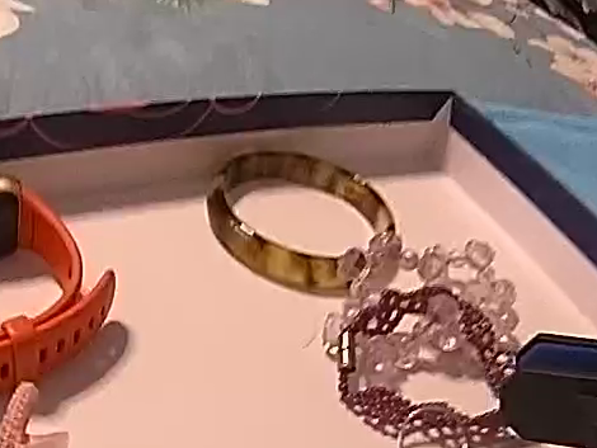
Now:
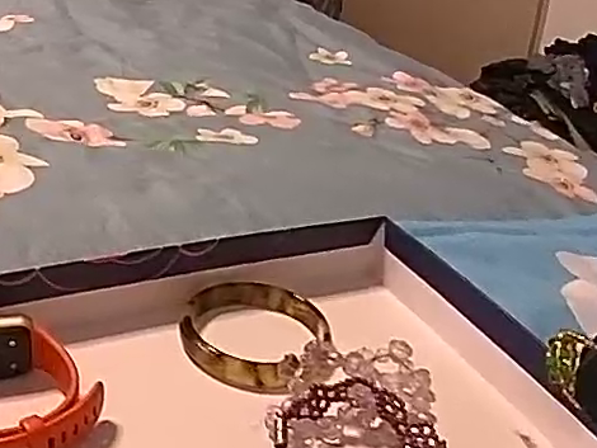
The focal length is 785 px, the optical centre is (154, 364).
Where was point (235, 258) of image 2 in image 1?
[275, 121]
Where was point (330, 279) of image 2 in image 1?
[383, 159]
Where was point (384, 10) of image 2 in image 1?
out of view
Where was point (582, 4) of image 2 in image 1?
out of view
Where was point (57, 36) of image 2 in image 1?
out of view
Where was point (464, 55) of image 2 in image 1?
out of view
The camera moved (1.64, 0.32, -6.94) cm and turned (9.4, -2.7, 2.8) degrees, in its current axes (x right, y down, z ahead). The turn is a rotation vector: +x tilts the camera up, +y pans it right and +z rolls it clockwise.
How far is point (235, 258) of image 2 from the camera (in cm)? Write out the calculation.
Same point in image 1: (275, 121)
Lens distortion: too large to triangulate
Depth by eye ≈ 33.1 cm
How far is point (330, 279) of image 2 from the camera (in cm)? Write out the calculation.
Same point in image 1: (383, 159)
Lens distortion: too large to triangulate
Depth by eye ≈ 35.1 cm
